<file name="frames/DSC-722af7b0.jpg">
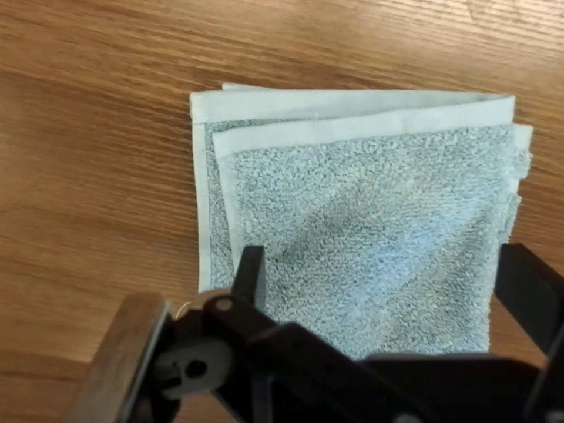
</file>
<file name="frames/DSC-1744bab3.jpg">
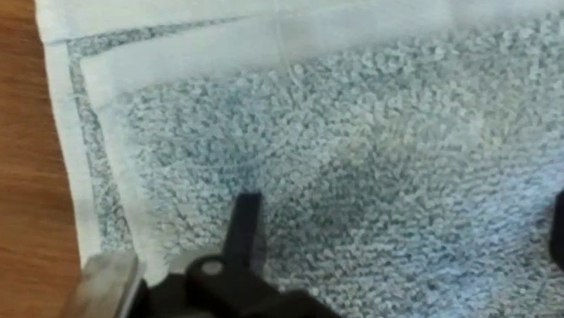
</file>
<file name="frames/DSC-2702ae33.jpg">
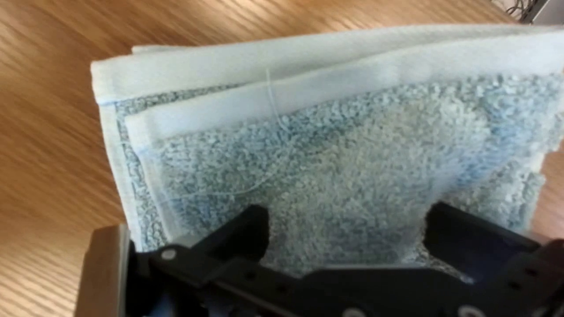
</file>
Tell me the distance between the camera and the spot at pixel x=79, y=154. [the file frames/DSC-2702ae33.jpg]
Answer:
14.8 centimeters from the camera.
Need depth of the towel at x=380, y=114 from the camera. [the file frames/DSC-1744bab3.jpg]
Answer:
I'd say 15.7 centimeters.
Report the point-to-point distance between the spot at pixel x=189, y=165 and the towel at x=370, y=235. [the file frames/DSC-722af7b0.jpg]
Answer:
The distance is about 11.6 centimeters.
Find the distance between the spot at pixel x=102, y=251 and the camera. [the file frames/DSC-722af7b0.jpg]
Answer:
It's about 27.2 centimeters away.
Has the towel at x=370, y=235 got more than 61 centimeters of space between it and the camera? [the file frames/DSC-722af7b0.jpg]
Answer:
No.
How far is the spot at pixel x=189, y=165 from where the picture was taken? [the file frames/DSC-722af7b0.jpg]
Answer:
It's about 25.5 centimeters away.
